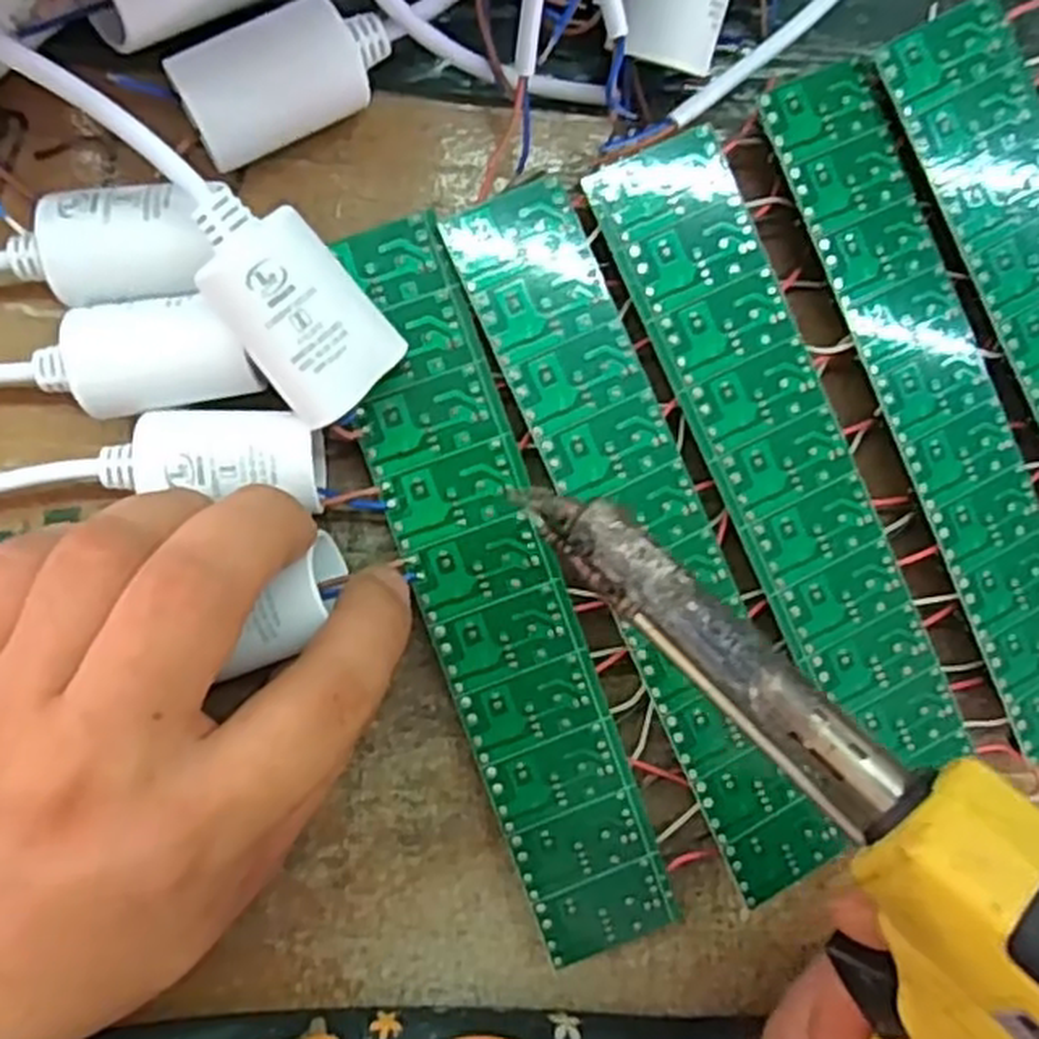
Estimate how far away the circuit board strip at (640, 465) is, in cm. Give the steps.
Edges: (496, 196), (797, 880)
True size ≈ 20.1 cm
Size in the image = √((797 - 496)² + (880 - 196)²) = 747 px
Focal length ≈ 920 px
Distance from the camera = focal length × true size / size in the image = 920 × 20.1 / 747 = 24.8 cm
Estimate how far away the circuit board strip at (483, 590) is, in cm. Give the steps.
Edges: (360, 231), (615, 944)
True size ≈ 20.2 cm
Size in the image = √((615 - 360)² + (944 - 231)²) = 757 px
Distance from the camera = focal length × true size / size in the image = 920 × 20.2 / 757 = 24.5 cm
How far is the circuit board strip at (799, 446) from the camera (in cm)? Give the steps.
Edges: (645, 151), (911, 766)
True size ≈ 18.4 cm
Size in the image = √((911 - 645)² + (766 - 151)²) = 670 px
Distance from the camera = focal length × true size / size in the image = 920 × 18.4 / 670 = 25.3 cm
